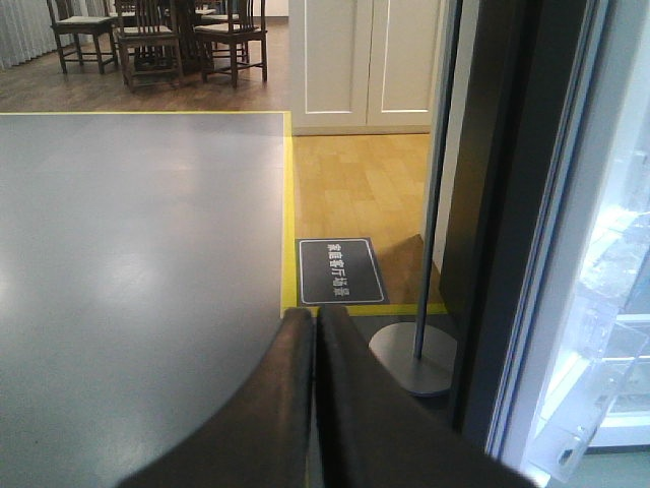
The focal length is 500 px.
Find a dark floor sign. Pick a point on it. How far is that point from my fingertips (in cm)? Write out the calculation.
Where the fingertips would meet: at (314, 348), depth ≈ 12.0 cm
Dark floor sign: at (339, 270), depth ≈ 183.7 cm
Ahead = object depth − fingertip depth = 183.7 − 12.0 = 171.7 cm
Right of the fingertips ≈ 9.7 cm
Down from the fingertips ≈ 14.7 cm
Straight-line distance = √(ahead² + right² + down²) = √(171.7² + 9.7² + 14.7²) = 172.6 cm
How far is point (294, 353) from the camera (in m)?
0.094
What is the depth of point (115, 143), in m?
3.147
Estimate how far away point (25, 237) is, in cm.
209.2
